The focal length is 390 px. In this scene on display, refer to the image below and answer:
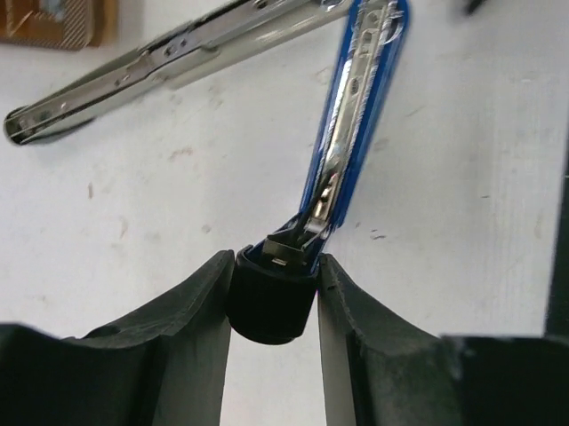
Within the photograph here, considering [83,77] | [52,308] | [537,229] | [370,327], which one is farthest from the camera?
[52,308]

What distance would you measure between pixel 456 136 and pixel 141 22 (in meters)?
0.237

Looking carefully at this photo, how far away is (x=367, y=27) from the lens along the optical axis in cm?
13.0

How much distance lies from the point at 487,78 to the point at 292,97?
0.399ft

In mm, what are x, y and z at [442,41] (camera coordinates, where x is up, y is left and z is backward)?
(104, -96, -232)

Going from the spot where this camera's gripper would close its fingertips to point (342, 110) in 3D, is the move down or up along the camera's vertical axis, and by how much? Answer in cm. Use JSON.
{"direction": "up", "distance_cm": 5.6}

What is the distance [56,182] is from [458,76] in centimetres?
32.6

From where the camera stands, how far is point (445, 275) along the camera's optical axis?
258mm

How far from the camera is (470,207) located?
0.245 metres

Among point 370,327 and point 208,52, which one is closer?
point 370,327

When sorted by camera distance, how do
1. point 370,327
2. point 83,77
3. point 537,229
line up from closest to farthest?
1. point 370,327
2. point 537,229
3. point 83,77

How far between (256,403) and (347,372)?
0.289 metres

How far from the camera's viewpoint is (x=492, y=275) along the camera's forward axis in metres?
0.249

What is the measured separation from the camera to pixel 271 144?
274 mm

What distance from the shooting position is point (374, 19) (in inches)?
5.11

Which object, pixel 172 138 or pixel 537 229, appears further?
pixel 172 138

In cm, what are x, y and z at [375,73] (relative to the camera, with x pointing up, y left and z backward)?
(4.9, -3.2, -13.5)

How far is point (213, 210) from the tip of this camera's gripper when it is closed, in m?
0.158

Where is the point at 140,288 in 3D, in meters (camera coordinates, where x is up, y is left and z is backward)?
(-0.066, 0.125, -0.332)

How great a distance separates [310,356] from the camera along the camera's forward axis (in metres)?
0.298

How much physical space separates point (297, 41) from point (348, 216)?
0.123 meters

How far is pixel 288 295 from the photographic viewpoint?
0.117 m

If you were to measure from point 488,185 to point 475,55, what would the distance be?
0.261 feet

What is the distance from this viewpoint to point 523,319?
0.817ft

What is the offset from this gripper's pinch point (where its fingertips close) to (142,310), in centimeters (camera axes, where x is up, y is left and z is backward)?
(-0.4, 3.0, 5.9)

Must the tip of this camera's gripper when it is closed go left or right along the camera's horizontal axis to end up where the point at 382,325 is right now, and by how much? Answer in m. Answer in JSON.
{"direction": "right", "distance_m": 0.023}

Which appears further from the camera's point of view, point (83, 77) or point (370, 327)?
point (83, 77)
